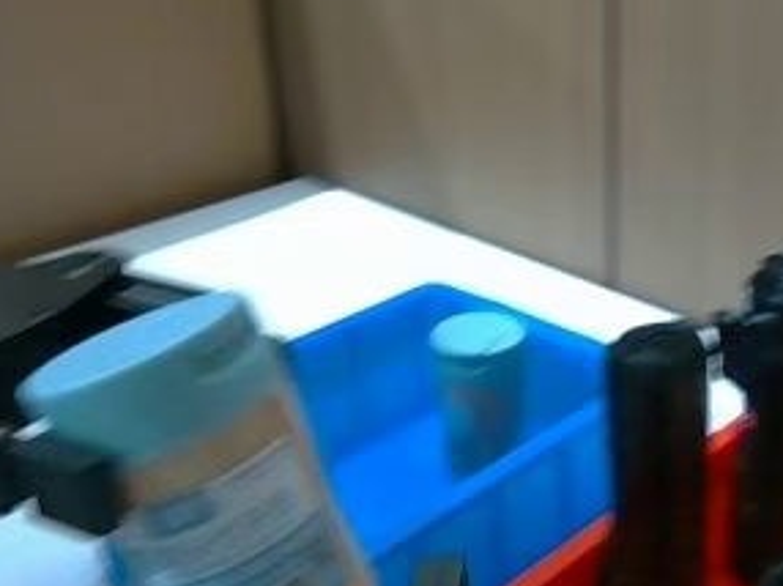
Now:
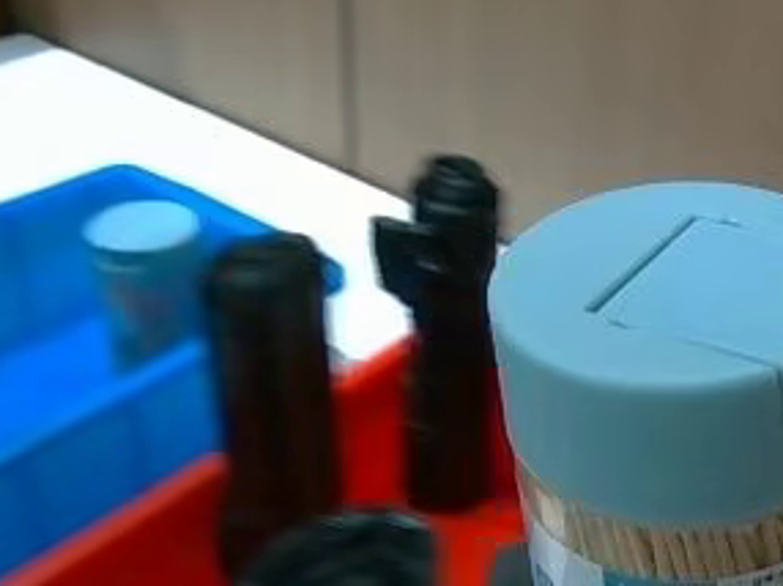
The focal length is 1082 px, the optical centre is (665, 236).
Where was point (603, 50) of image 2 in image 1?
out of view
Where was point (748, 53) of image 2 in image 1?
out of view
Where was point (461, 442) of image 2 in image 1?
out of view
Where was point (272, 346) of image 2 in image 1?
[672, 420]
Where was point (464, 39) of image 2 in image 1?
[729, 160]
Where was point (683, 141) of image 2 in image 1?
out of view
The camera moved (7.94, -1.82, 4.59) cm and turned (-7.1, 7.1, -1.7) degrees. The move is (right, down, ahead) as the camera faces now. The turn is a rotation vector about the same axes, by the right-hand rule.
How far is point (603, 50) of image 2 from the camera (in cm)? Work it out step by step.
Match in image 1: out of view, so can't triangulate
Depth by eye ≈ 60.2 cm
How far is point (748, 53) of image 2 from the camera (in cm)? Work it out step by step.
Match in image 1: out of view, so can't triangulate
Depth by eye ≈ 55.4 cm
